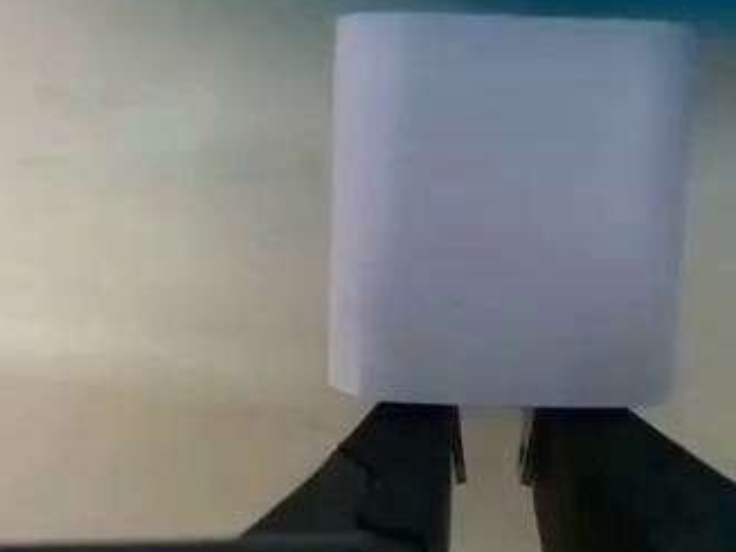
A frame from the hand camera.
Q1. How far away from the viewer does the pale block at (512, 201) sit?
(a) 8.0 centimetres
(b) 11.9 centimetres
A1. a

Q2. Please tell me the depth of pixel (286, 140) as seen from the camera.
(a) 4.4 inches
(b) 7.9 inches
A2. a

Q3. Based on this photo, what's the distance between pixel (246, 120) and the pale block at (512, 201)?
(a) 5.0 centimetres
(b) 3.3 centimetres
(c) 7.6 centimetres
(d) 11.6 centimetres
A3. a

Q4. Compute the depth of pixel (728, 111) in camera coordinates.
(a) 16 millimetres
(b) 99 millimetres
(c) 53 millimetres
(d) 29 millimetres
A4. b

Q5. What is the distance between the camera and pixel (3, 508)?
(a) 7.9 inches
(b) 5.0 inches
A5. b

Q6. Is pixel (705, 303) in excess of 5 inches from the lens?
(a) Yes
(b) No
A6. b

